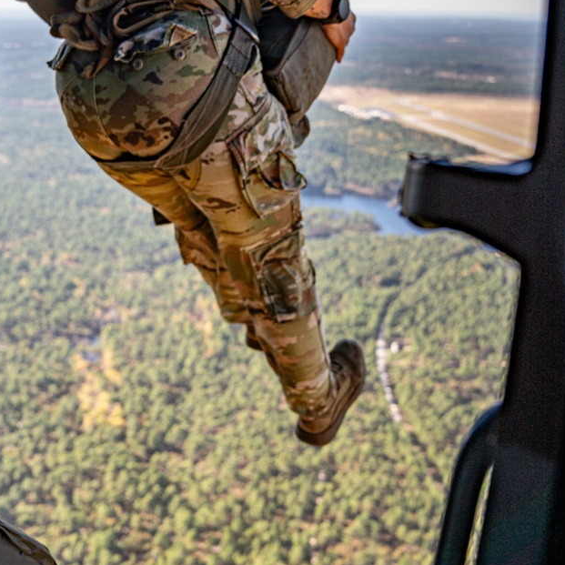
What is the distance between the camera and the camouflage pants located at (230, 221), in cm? 229.3cm
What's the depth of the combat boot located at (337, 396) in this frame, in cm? 272.1cm
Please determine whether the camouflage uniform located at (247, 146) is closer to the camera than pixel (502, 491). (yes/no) No
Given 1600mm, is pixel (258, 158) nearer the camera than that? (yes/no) No
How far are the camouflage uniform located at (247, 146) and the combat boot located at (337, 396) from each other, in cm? 82.7cm
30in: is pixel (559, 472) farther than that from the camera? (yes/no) Yes
